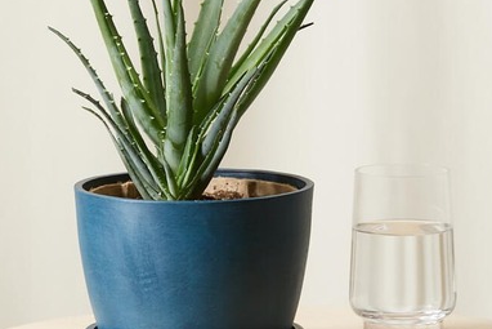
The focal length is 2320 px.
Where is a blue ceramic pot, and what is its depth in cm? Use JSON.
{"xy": [195, 279], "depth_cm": 149.4}
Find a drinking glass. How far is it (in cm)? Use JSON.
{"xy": [402, 252], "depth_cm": 160.3}
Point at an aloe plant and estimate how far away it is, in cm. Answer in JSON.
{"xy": [186, 58], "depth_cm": 149.2}
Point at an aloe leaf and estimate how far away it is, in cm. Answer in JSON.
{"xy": [98, 7], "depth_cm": 151.3}
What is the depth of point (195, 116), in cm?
153.6
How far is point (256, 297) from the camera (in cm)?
151.0
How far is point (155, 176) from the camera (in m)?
1.529
